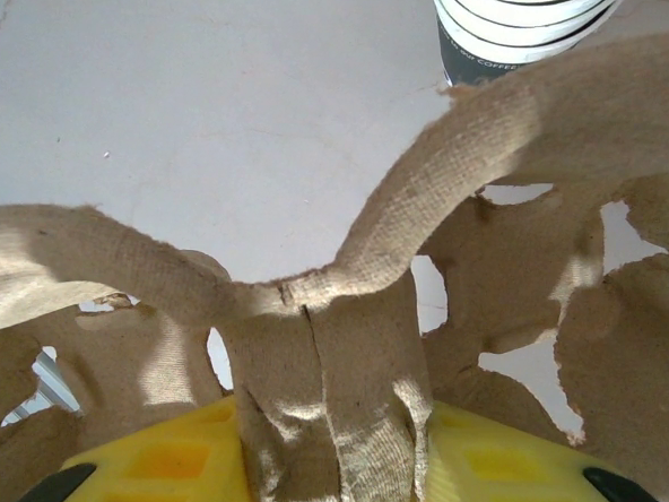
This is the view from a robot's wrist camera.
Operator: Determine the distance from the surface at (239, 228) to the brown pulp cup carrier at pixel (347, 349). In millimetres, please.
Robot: 277 mm.
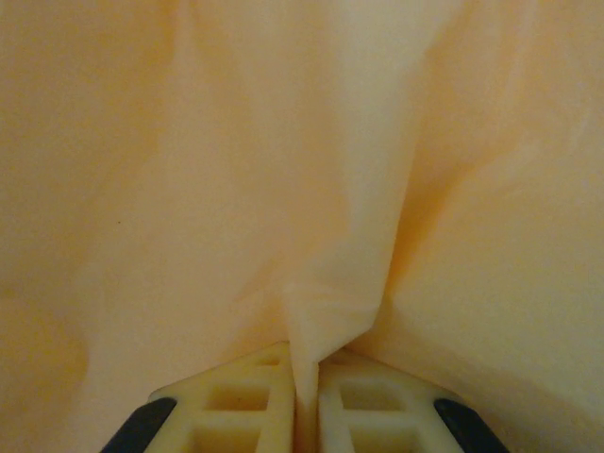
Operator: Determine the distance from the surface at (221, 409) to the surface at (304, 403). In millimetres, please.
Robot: 17 mm.
